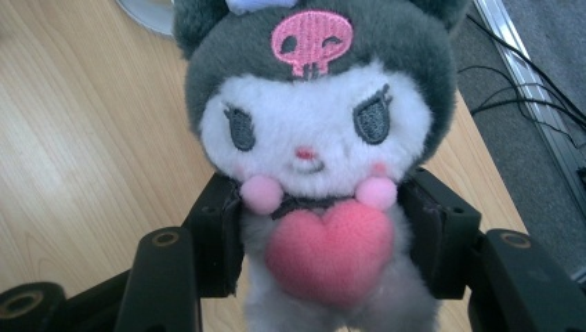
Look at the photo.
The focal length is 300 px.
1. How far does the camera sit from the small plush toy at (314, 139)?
7.4 cm
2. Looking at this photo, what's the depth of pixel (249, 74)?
7.2 cm
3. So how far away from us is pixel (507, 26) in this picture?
100.0 cm
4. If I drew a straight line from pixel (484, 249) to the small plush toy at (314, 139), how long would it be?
4.6 cm
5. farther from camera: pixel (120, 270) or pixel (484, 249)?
Pixel (120, 270)
